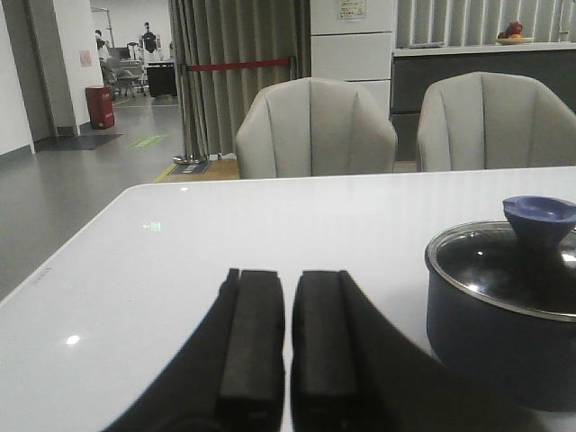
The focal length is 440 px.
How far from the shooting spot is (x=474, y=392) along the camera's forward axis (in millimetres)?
66

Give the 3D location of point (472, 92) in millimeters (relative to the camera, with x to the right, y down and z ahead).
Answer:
(577, -326, 1399)

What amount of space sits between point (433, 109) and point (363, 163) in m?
0.263

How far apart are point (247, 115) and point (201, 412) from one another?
1338mm

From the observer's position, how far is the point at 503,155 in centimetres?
138.7

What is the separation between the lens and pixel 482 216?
0.709 metres

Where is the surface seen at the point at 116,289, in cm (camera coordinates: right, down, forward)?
(-20.5, 11.1, 52.8)

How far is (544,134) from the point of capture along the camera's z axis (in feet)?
4.358

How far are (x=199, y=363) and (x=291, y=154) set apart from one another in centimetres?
136.1

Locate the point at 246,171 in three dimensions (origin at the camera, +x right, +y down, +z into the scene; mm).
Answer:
(-130, -75, 1342)

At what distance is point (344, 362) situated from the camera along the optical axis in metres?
0.081

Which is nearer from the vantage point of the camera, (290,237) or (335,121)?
(290,237)

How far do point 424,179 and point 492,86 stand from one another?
0.692m

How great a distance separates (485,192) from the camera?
0.815m

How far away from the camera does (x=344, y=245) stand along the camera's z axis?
62.2cm

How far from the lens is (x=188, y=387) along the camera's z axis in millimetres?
69

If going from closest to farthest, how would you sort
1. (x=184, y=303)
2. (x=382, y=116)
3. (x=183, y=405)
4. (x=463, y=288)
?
(x=183, y=405), (x=463, y=288), (x=184, y=303), (x=382, y=116)

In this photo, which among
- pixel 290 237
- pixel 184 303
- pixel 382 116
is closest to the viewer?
pixel 184 303

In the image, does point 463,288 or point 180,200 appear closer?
point 463,288

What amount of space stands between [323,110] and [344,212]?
2.458 feet

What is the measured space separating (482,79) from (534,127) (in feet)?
0.718

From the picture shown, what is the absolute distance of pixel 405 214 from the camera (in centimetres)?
72.4

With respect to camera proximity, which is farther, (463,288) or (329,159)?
(329,159)
